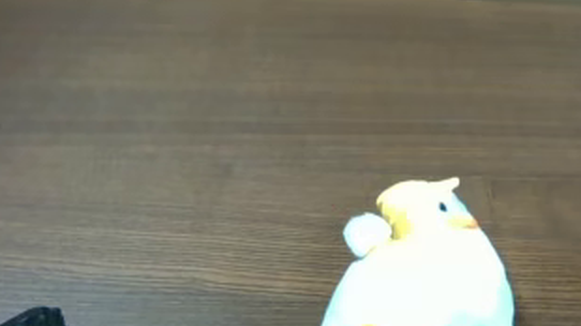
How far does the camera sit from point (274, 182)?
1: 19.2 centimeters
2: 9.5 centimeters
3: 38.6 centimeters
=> 3
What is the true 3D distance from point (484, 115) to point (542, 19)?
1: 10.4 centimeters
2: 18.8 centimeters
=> 2
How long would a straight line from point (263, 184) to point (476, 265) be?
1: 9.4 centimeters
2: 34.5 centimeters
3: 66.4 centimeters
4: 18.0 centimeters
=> 4
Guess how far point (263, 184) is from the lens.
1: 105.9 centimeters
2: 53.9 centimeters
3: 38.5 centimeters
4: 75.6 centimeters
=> 3
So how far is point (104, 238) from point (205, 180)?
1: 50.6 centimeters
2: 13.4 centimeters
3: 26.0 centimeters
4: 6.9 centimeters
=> 4
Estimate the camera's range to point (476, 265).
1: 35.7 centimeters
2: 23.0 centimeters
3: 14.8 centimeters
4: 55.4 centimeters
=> 2
